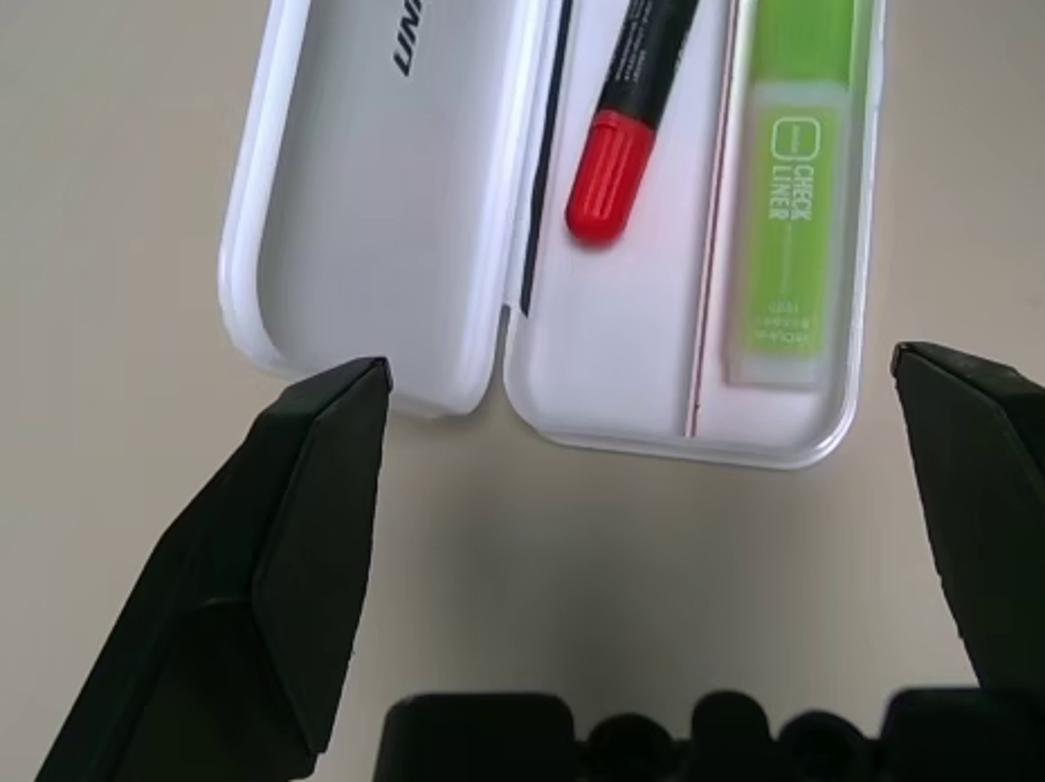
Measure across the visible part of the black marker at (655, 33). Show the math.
Physical size ≈ 1.7 cm
Endpoints: (624, 24), (684, 43)
Apparent size = √((684 − 624)² + (43 − 24)²) = 63 px
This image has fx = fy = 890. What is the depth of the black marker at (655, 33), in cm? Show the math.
Depth = focal length × physical size ÷ apparent size = 890 × 1.7 ÷ 63 = 24.0 cm
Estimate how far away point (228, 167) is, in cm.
26.4
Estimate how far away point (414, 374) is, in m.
0.200
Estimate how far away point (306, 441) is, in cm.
9.7
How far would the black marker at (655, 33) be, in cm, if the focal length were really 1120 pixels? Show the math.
Depth = focal length × physical size ÷ apparent size = 1120 × 1.7 ÷ 63 = 30.2 cm
